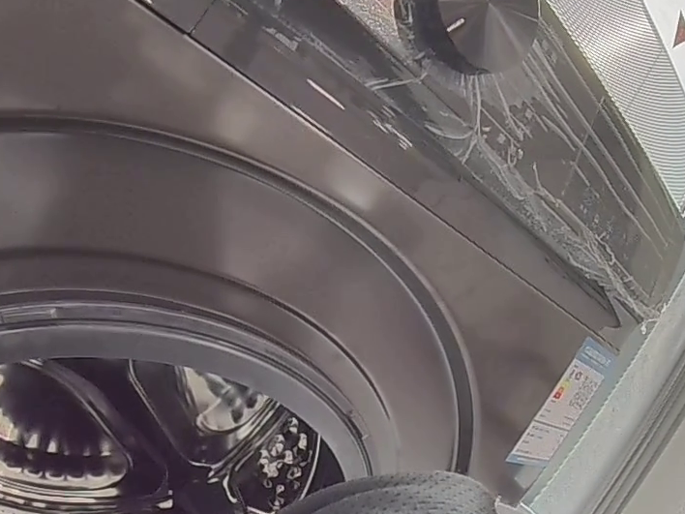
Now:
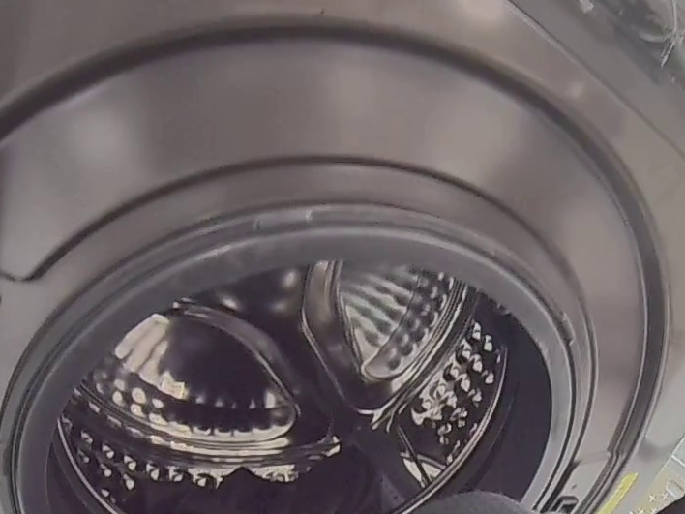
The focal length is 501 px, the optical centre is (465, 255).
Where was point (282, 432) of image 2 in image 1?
[114, 481]
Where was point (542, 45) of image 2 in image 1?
[316, 141]
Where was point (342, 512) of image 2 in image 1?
out of view
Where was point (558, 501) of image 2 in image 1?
out of view
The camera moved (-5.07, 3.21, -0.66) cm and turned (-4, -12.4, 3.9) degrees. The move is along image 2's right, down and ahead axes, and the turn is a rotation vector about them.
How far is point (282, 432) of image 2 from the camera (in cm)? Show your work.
Match in image 1: (114, 481)
Lens distortion: too large to triangulate
Estimated depth ≈ 56.6 cm
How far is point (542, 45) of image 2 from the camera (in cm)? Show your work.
Match in image 1: (316, 141)
Lens distortion: too large to triangulate
Estimated depth ≈ 19.4 cm
